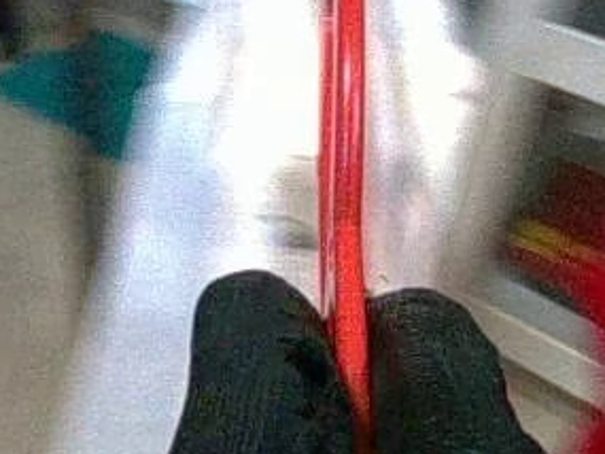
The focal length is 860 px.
1. How far off is the surface at (465, 429) from whoever took this picture in cm? Spell it out.
seven centimetres
2. How far off is the surface at (334, 363) from whoever took this picture in cm? Spell it out.
eight centimetres
3. How far off is the surface at (325, 402) from whoever took this picture in cm? Spell it out.
seven centimetres
4. How far off is the surface at (334, 410) from whoever took this picture in cm? Spell it out.
seven centimetres
5. How far off is the surface at (355, 433) from whoever took this picture in cm? Spell it out.
seven centimetres
6. How far off is the surface at (555, 20) from whoever took this picture in cm? Spell it out.
ninety-one centimetres
7. Find the depth of the surface at (245, 435). (Unit: cm) Spell it out.
seven centimetres
8. What is the Euclidean distance between the surface at (465, 429) and the surface at (355, 433) in cm? Spell it out.
one centimetre
